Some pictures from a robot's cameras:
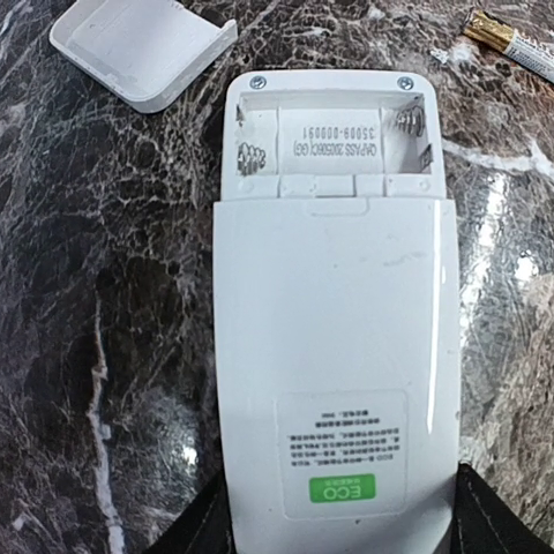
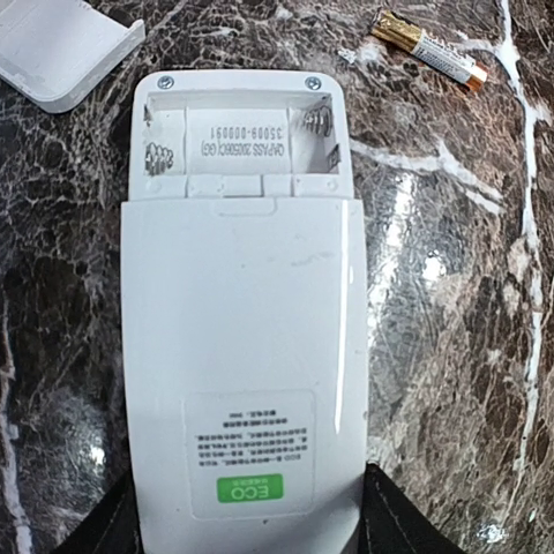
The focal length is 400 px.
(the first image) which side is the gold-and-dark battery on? Right.
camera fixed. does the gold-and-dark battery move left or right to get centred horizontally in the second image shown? Left.
